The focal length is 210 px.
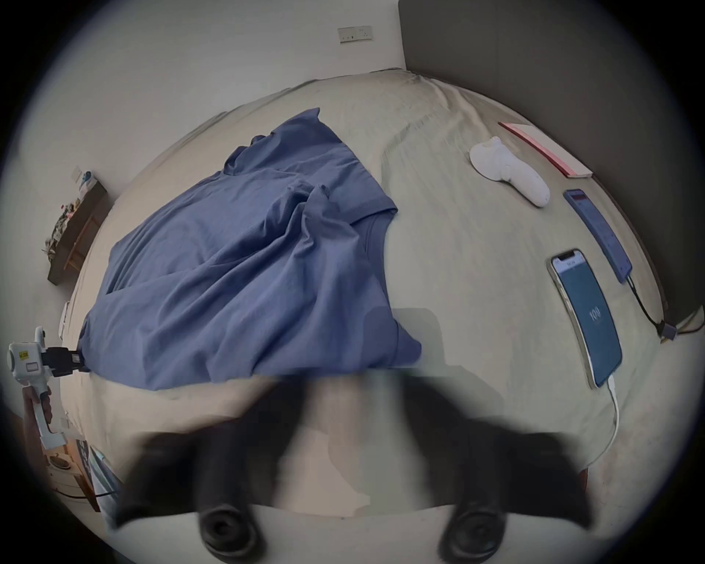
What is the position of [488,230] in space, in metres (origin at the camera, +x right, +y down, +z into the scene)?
(0.142, -0.054, 0.185)

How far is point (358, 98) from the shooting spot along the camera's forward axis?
1.457ft

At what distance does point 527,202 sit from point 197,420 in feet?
1.476

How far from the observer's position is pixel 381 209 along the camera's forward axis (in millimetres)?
209

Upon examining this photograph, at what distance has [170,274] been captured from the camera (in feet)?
0.686

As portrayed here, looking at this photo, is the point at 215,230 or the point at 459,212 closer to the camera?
the point at 459,212

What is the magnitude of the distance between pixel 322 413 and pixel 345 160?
29.4cm

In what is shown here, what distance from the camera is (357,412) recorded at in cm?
13.0

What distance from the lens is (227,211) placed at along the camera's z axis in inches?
9.72

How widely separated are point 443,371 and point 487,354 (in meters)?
0.039

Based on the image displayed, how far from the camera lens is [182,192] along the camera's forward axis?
13.47 inches

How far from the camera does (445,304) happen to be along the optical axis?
158mm

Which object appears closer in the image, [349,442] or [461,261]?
[349,442]

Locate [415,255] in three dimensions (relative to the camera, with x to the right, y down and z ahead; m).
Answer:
(0.057, -0.024, 0.183)

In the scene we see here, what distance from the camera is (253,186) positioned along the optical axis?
0.859ft

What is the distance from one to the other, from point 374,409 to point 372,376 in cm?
2.4

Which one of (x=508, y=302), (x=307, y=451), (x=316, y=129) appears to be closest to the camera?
(x=307, y=451)

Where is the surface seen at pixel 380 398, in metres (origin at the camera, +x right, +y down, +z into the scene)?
(0.020, 0.082, 0.132)

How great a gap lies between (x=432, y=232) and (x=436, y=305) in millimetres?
76

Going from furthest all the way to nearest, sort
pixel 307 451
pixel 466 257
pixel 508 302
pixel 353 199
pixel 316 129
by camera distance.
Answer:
pixel 316 129 > pixel 353 199 > pixel 466 257 > pixel 508 302 > pixel 307 451

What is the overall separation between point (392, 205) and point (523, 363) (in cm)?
19.6

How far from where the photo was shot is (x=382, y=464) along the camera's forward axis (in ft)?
0.356

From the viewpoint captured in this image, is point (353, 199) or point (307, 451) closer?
point (307, 451)
